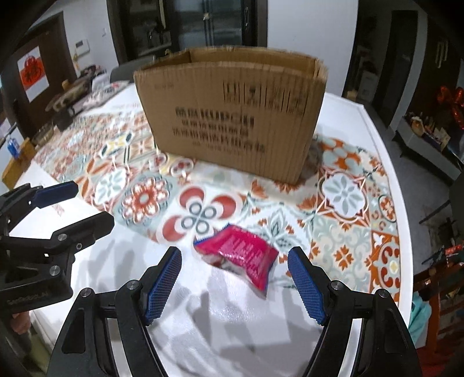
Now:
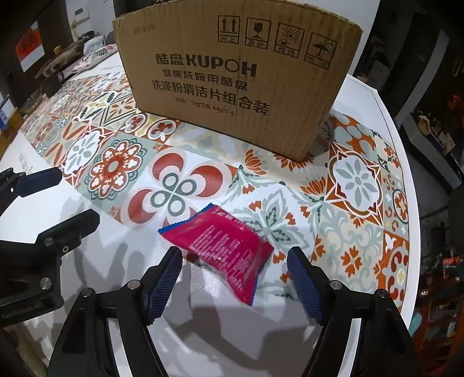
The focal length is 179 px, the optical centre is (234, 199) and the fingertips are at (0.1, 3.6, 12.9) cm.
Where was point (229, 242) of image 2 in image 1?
[246, 246]
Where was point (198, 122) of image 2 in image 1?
[211, 160]
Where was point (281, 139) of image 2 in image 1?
[277, 169]
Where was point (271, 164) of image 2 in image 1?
[271, 189]
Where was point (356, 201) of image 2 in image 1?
[343, 210]
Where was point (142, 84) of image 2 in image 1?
[162, 130]
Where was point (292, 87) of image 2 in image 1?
[280, 132]
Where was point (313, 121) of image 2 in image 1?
[298, 154]
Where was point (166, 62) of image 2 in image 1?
[184, 114]
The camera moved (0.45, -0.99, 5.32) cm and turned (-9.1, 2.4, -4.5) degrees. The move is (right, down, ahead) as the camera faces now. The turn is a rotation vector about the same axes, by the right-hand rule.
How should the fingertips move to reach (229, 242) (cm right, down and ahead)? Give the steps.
In image 1: (246, 246)
Lens distortion: small
With the camera's turn undone = (246, 246) rotated by (9.1, -2.4, 4.5) degrees = (236, 217)
Parallax in y = 217 - 242 = -25 px
Pixels from centre = 217 - 199 = 18 px
Depth = (focal length · move down - pixels from centre · move ahead) / parallax = (179 · (-0.99) - 18 · 5.32) / (-25) = (-177.21 - 95.76) / (-25) = -272.97 / (-25) = 10.9 cm
Right of the camera = (x - centre x) · depth / focal length = (229 - 234) · 10.9 / 179 = -0.3 cm
Down from the camera = (y - centre y) · depth / focal length = (242 - 199) · 10.9 / 179 = 2.6 cm
From the fingertips = (right, down, depth) - fingertips = (-0.3, 2.6, 10.9) - (0.1, 3.6, 12.9) = (-0.4, -1.0, -2.0) cm
Is that point where the fingertips would close? maybe
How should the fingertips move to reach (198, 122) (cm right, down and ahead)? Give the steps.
In image 1: (211, 160)
Lens distortion: too large to triangulate
Estimated depth ≈ 19.2 cm
Right of the camera ≈ -4.2 cm
Down from the camera ≈ -9.0 cm
From the fingertips = (right, down, depth) - fingertips = (-4.2, -9.0, 19.2) - (0.1, 3.6, 12.9) = (-4.3, -12.6, 6.3) cm
Is that point where the fingertips would close? no
